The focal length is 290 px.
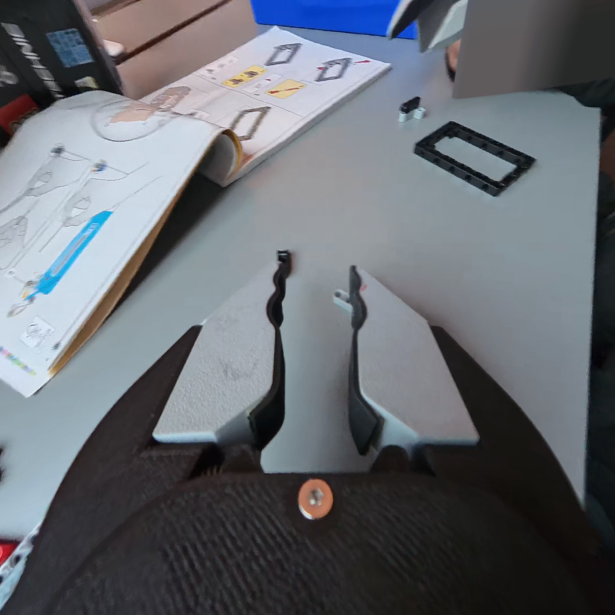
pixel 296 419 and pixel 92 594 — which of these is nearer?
pixel 92 594

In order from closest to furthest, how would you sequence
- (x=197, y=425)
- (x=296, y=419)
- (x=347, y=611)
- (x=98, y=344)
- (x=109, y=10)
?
(x=347, y=611)
(x=197, y=425)
(x=296, y=419)
(x=98, y=344)
(x=109, y=10)

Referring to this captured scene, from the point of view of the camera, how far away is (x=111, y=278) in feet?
0.63

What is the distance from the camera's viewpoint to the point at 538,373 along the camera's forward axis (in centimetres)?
16.2

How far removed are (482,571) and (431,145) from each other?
300mm

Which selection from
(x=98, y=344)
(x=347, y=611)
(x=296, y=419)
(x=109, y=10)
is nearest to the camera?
(x=347, y=611)

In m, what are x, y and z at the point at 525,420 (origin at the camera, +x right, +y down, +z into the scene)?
(0.049, 0.025, 0.066)

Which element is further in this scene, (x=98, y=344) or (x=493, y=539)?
(x=98, y=344)

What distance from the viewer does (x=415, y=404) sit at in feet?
0.23

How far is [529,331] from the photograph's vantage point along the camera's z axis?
6.86 inches

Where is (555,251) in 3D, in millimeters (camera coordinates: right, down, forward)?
(176, -40, 200)

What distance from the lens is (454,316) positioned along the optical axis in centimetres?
18.3

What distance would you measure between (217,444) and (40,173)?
1.002ft

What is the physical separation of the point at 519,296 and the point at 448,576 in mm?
191

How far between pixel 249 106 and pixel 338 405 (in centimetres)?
31.8

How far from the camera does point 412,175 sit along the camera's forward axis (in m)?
0.25

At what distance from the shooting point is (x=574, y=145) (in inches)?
9.89

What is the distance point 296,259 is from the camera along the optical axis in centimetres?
21.4

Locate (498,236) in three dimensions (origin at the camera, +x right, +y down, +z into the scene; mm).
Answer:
(142, -53, 210)

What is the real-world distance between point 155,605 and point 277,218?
0.740ft

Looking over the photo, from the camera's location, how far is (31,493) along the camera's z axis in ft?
0.51

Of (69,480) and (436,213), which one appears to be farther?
(436,213)

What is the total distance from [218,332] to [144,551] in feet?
0.18
